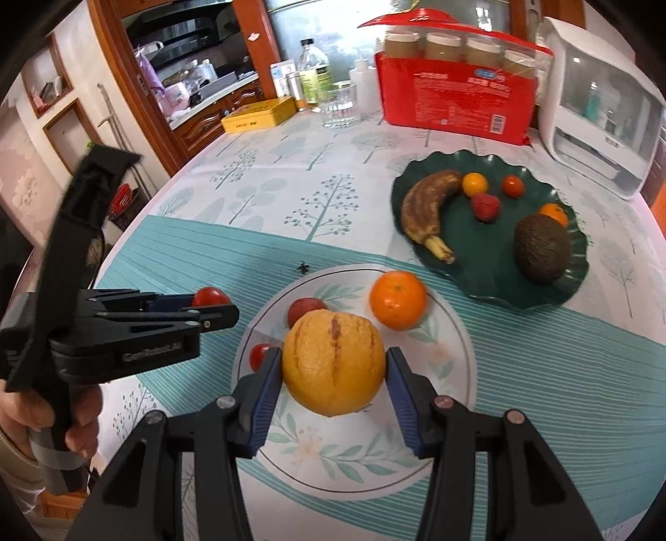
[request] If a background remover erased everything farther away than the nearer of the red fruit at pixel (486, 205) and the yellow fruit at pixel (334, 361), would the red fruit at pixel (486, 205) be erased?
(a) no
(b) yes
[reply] b
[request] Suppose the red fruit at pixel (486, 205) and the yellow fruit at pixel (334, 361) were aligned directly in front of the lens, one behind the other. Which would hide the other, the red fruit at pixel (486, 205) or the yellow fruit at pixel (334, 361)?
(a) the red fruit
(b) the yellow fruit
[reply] b
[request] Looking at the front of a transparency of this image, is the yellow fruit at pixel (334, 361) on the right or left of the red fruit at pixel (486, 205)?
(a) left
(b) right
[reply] a
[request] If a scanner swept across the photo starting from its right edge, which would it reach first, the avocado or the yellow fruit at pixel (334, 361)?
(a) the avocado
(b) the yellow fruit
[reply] a
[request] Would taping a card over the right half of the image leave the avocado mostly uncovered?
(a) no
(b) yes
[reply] a
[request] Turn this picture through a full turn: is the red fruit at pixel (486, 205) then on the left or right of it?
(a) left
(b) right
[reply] b
